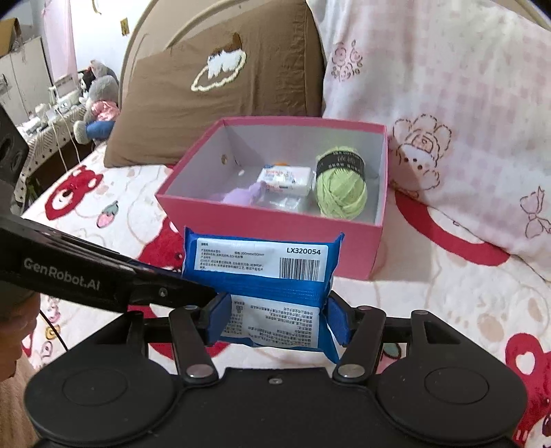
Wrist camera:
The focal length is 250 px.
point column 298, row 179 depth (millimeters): 358
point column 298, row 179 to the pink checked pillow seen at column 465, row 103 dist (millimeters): 273
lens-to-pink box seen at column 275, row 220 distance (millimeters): 266
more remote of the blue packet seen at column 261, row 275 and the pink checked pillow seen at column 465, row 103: pink checked pillow
